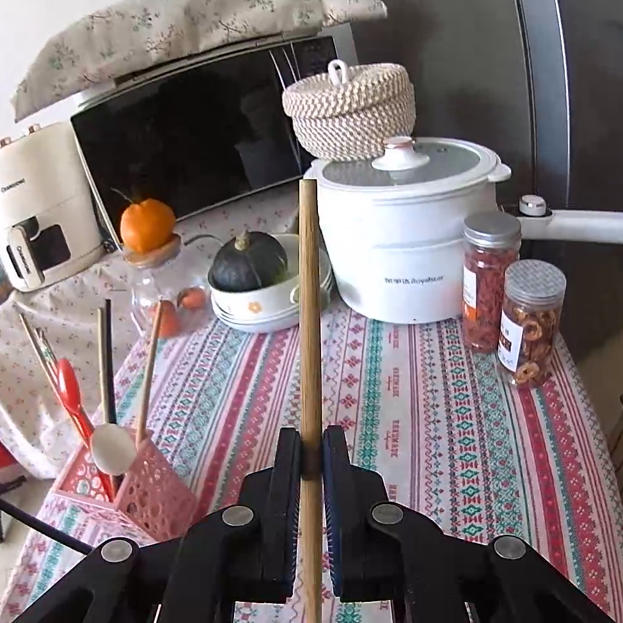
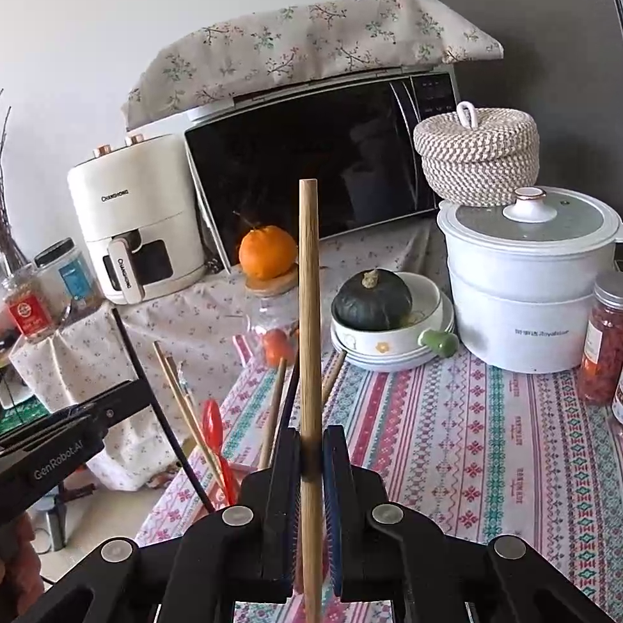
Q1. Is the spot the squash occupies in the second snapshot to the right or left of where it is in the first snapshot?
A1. right

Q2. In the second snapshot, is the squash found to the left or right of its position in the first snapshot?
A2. right

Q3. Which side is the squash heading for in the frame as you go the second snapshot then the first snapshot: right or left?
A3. left

